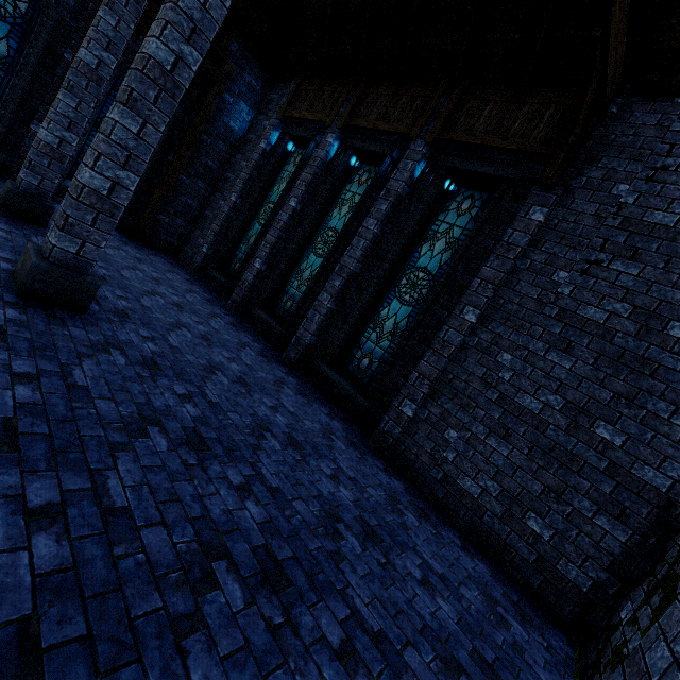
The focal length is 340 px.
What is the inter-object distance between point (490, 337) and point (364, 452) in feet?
9.32

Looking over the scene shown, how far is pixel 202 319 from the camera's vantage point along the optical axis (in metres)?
7.48

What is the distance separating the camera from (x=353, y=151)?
349 inches

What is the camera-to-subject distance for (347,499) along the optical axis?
410 cm

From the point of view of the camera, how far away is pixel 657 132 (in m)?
4.99

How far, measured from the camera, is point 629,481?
4.22m

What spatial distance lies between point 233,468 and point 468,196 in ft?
21.8

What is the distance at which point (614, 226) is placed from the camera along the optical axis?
16.4ft

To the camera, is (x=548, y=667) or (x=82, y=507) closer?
(x=82, y=507)

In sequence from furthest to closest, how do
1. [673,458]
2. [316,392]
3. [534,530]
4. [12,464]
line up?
[316,392] → [534,530] → [673,458] → [12,464]

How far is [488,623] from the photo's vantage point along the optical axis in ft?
11.4

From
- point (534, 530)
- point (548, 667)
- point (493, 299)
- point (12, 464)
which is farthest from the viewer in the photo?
point (493, 299)

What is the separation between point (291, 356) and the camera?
26.0 feet

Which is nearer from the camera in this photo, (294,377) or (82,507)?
(82,507)

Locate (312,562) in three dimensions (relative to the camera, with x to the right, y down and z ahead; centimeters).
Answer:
(-23, 188, 287)

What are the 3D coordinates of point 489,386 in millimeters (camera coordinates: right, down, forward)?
(2375, 735, 5410)

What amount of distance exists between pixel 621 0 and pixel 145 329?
7.59 metres

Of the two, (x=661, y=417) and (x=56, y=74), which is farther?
(x=56, y=74)

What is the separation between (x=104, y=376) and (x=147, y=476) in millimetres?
1461

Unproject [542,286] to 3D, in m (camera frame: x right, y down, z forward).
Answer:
(3.18, -0.84, 5.34)

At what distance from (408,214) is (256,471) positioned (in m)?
6.09

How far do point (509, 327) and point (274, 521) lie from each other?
4478 millimetres

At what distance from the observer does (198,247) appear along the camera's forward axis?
1184cm
